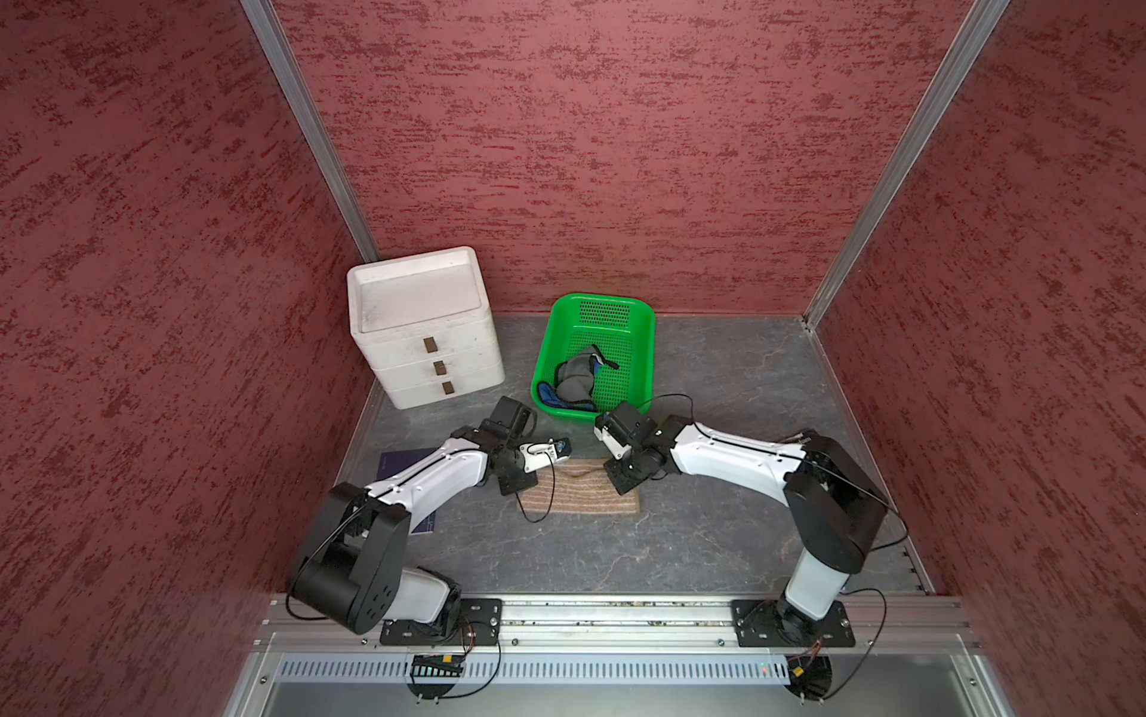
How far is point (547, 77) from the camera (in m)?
0.790
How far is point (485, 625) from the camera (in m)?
0.747
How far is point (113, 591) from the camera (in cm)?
51.9
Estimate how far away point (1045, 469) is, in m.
0.637
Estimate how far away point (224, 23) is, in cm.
66.6
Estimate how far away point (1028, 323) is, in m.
0.664
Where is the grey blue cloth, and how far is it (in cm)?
(575, 378), 100.7 cm
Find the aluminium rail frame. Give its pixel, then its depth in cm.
(911, 656), 77.0 cm
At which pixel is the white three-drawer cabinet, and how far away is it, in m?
(424, 321), 0.880 m
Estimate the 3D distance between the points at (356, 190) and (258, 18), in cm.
32.1
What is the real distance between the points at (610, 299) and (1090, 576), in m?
0.952
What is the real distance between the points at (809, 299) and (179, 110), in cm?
136.2
